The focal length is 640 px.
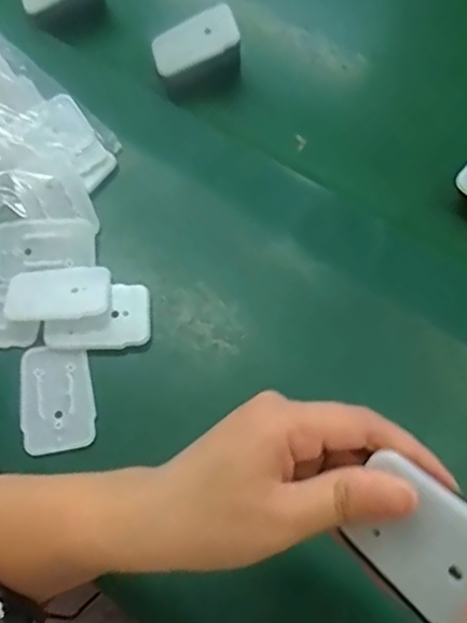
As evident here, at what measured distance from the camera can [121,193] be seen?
46.0 cm

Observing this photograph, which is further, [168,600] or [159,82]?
[159,82]

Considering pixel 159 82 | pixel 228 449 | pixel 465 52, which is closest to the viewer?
pixel 228 449

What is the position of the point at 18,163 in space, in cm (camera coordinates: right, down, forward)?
(-15.0, -10.3, 43.6)

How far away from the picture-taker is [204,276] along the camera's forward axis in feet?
1.434

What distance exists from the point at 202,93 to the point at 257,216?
5.22 inches

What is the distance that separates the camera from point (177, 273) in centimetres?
43.8

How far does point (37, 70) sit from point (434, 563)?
0.407 meters

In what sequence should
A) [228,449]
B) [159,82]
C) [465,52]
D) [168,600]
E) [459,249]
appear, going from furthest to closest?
1. [465,52]
2. [159,82]
3. [459,249]
4. [168,600]
5. [228,449]

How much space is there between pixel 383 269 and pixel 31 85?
0.282 meters

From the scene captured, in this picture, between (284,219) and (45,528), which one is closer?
(45,528)

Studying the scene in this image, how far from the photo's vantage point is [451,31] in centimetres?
77.0

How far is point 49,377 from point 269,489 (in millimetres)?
206

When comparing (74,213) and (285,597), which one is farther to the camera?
(74,213)

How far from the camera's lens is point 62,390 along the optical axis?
1.314ft

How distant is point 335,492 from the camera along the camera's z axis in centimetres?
24.4

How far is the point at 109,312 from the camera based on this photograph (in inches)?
16.27

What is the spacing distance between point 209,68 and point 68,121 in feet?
0.386

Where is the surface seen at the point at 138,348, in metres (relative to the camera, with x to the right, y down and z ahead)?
(-0.062, 0.024, 0.417)

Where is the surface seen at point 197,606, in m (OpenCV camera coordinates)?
(-0.020, 0.163, 0.357)

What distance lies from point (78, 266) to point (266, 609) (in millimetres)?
243

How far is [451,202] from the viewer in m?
0.455

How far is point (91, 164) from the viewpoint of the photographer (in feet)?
1.500
